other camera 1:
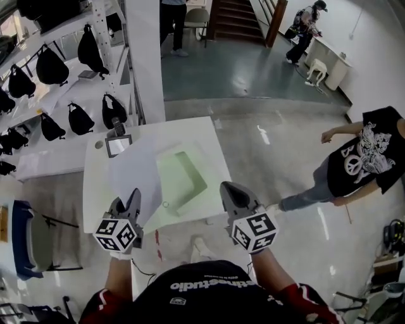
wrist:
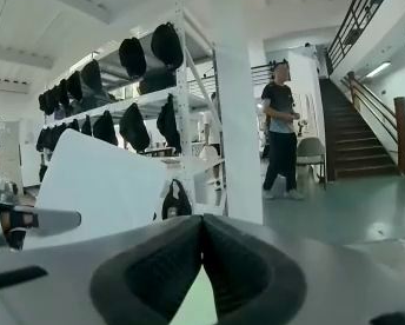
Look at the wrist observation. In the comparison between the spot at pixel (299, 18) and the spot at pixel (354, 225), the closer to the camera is the spot at pixel (354, 225).
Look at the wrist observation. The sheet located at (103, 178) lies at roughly 0.28 m from the camera.
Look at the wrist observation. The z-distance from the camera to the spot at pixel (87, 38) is 1.84 m.
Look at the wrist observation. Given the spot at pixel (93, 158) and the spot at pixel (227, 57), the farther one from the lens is the spot at pixel (227, 57).
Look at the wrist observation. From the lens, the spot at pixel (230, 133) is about 1.19 m away.
